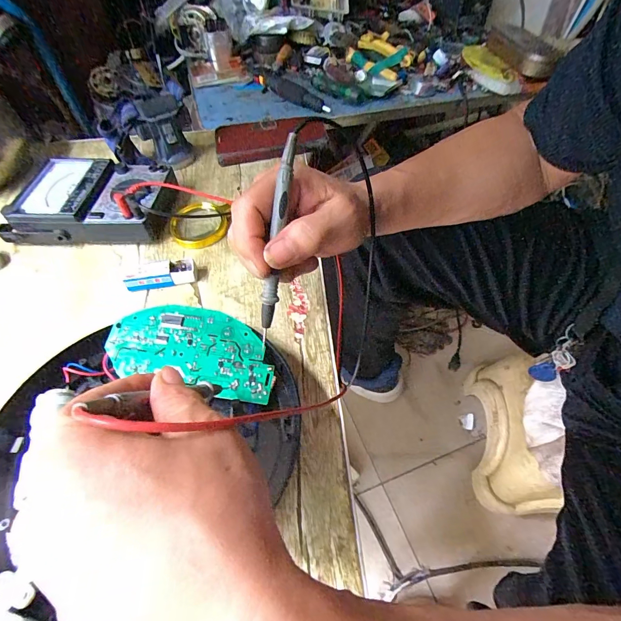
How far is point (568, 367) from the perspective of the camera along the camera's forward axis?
0.44 meters

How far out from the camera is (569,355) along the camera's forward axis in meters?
0.44

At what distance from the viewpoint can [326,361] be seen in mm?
334

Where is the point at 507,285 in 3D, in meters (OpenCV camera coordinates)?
(0.242, -0.031, 0.436)

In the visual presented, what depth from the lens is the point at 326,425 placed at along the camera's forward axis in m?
0.30

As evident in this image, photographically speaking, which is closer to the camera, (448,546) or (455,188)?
(455,188)

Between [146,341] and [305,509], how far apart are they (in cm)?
18.8

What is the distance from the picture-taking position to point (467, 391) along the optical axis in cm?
79.5

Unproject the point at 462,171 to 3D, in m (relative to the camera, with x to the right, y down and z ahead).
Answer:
(0.145, -0.132, 0.338)

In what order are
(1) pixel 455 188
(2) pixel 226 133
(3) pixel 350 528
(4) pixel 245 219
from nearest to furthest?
1. (4) pixel 245 219
2. (3) pixel 350 528
3. (1) pixel 455 188
4. (2) pixel 226 133

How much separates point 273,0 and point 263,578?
3.014ft

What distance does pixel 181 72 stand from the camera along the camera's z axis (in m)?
0.81

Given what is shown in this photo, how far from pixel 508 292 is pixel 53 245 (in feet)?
1.83

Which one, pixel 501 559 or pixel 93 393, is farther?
pixel 501 559

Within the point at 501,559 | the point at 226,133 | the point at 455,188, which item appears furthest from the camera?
the point at 501,559

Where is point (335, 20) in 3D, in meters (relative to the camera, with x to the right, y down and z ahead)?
(0.053, -0.601, 0.738)

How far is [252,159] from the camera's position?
0.53 metres

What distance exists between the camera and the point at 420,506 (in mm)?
688

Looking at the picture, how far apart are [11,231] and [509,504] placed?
867mm

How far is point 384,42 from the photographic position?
2.254 ft

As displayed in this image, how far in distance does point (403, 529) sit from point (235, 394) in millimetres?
559

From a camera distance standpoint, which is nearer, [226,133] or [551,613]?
[551,613]

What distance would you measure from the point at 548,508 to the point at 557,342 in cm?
34.9
